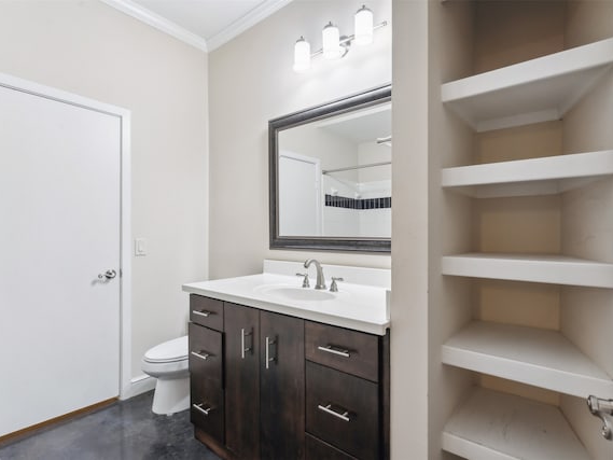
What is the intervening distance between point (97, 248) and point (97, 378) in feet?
2.81

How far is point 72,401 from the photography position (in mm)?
2073

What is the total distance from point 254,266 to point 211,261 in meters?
0.54

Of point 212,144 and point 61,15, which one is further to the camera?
point 212,144

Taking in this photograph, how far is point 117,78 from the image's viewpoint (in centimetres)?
225

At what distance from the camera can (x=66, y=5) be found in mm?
2014

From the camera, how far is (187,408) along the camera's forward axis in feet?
7.10

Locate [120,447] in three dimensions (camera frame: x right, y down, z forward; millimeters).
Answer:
(-1005, 1173, 1793)

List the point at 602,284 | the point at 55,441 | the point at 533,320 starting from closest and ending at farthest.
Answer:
the point at 602,284 < the point at 533,320 < the point at 55,441

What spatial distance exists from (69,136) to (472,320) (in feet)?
7.92

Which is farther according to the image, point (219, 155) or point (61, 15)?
point (219, 155)

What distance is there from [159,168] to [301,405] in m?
1.95

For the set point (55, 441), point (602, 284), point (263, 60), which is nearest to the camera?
point (602, 284)

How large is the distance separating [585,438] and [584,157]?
81 centimetres

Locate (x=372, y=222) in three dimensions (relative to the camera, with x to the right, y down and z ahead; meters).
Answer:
(0.35, -0.04, 1.80)

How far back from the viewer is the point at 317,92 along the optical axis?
2.04m

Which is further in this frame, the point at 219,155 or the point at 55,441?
the point at 219,155

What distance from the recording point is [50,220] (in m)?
1.96

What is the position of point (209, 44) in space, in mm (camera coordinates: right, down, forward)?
(-790, -1510, 2711)

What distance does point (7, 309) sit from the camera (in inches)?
72.0

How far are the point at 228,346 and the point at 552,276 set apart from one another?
1.32 m

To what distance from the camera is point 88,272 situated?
2128mm

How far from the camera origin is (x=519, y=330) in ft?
3.95
